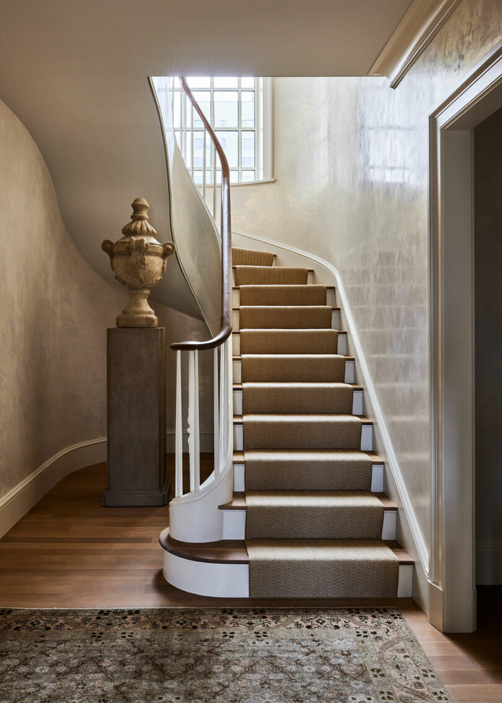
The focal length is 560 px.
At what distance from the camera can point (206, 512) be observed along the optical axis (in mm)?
2664

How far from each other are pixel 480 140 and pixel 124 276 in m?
2.39

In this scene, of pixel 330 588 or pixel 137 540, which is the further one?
pixel 137 540

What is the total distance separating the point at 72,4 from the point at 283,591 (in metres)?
2.61

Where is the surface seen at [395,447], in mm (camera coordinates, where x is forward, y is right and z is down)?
(2875, 735, 492)

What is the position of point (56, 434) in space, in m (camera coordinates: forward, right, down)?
(4.46, -1.54, 0.65)

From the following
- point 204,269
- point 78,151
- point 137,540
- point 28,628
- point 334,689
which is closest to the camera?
point 334,689

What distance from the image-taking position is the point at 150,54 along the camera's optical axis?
2693 millimetres

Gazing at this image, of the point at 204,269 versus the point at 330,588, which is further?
the point at 204,269

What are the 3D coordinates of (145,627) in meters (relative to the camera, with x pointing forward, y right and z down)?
(2.20, -0.41, 1.07)

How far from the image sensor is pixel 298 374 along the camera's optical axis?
375 centimetres

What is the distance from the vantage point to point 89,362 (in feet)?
16.7

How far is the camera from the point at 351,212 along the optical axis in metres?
3.88

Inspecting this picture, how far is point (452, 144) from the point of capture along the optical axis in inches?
87.5

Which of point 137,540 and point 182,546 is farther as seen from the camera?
point 137,540

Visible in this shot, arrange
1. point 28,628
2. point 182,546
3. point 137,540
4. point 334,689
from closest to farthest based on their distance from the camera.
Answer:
point 334,689
point 28,628
point 182,546
point 137,540

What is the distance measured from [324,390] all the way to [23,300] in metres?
2.01

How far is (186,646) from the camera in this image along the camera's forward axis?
6.79 feet

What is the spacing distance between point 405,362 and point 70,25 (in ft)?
6.95

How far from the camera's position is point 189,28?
8.03ft

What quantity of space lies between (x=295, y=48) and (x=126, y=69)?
884 millimetres

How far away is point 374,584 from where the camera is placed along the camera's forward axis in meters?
2.48

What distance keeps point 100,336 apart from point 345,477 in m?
2.99
